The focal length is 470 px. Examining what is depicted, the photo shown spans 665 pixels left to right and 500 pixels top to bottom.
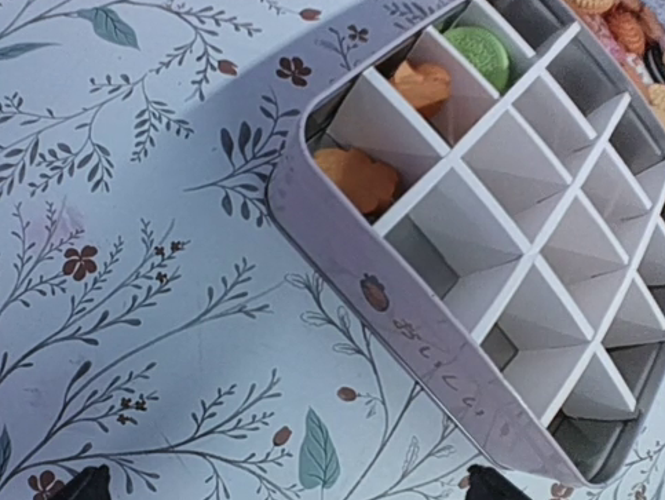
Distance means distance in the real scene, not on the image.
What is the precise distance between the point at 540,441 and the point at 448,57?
14.9 centimetres

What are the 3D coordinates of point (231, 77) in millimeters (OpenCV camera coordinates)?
(-44, -78, 199)

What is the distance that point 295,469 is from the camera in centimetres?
16.8

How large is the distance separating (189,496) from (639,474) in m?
0.254

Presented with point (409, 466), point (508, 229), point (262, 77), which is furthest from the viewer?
point (262, 77)

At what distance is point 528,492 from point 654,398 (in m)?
0.077

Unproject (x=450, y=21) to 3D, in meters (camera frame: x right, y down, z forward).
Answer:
(0.056, -0.104, 0.193)

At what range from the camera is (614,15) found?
30.0cm

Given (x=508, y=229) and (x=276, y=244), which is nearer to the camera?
(x=508, y=229)

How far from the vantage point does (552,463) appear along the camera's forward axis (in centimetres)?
14.7

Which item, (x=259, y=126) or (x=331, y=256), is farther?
(x=259, y=126)

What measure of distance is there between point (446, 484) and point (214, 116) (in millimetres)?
189

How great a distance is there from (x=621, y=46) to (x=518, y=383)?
0.956ft

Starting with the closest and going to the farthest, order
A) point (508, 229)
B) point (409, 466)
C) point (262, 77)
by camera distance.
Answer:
point (508, 229) < point (409, 466) < point (262, 77)

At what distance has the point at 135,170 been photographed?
17.6cm

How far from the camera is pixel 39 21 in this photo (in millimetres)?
177

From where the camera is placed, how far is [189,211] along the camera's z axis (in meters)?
0.179

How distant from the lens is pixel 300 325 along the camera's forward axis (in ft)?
0.597

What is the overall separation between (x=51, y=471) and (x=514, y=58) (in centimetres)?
26.1

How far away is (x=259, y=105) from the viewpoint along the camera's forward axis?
199 millimetres

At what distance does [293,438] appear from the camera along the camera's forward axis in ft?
0.561

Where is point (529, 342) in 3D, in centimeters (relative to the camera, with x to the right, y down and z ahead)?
(8.7, 4.0, 19.2)

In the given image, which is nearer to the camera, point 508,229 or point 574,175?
point 508,229
